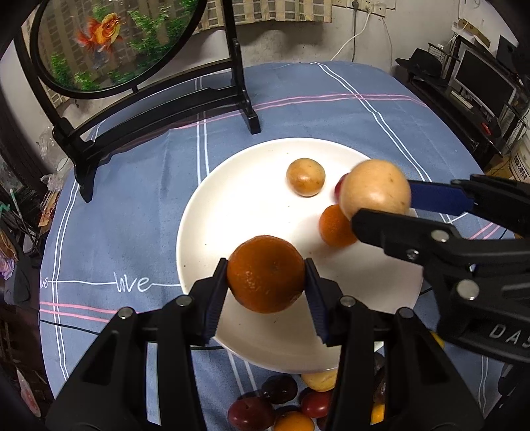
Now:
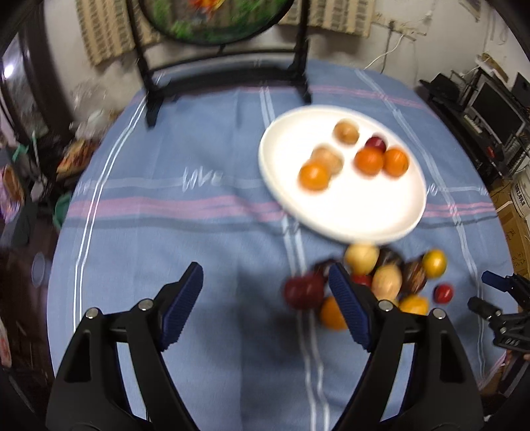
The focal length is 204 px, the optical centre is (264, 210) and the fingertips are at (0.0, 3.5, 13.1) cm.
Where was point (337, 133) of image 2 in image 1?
[289, 183]
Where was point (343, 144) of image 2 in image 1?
[302, 195]
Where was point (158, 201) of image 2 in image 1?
[100, 307]
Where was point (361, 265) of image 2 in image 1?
[320, 385]
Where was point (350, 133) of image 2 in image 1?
[310, 179]
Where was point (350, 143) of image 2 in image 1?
[313, 192]
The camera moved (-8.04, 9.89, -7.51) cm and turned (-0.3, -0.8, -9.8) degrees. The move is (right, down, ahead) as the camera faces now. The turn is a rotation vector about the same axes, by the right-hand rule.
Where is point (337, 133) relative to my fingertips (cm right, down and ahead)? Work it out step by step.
In image 1: (289, 183)
Lens distortion: too large to triangulate
Depth ~ 30.1 cm
Right of the camera ~ 11.8 cm
Down from the camera ~ -12.6 cm
From the fingertips = (right, down, depth) - fingertips = (11.8, -12.6, 30.1) - (0.0, 3.5, 13.1) = (11.8, -16.1, 17.0) cm
Between the fingers? no
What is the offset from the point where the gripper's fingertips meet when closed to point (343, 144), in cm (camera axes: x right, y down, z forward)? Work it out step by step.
In image 1: (302, 195)
Lens distortion: too large to triangulate
Depth ~ 30.5 cm
Right of the camera ~ 12.9 cm
Down from the camera ~ -10.8 cm
From the fingertips = (right, down, depth) - fingertips = (12.9, -10.8, 30.5) - (0.0, 3.5, 13.1) = (12.9, -14.3, 17.4) cm
Between the fingers? no
